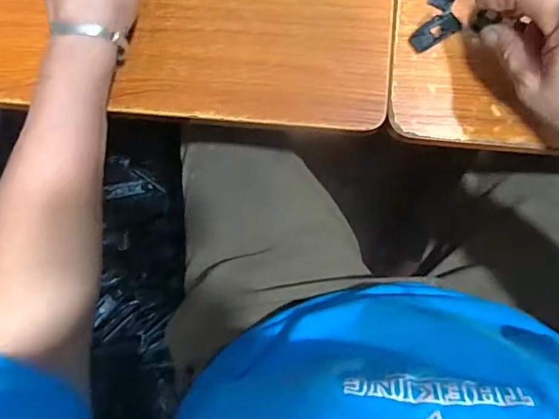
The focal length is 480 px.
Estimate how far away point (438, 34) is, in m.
0.376
